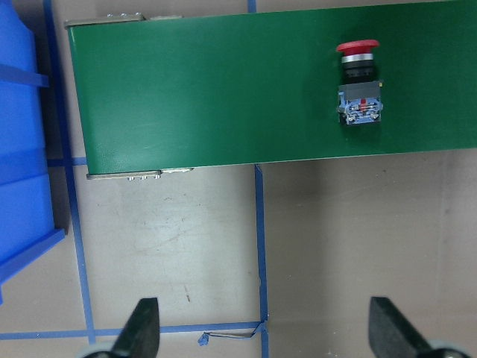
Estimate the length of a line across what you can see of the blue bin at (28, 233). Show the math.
Physical size ~ 25.5 cm
Opposite edges: (32, 33), (32, 260)
Size in the image = 260 - 33 = 227 px
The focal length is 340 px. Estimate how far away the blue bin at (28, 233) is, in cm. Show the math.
Depth = focal length * physical size / size in the image = 340 * 25.5 / 227 = 38.2 cm
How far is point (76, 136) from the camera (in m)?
0.42
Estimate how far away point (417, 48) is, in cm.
34.7
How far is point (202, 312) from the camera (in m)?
0.47
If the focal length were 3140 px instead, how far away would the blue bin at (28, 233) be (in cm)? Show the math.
Depth = focal length * physical size / size in the image = 3140 * 25.5 / 227 = 352.7 cm
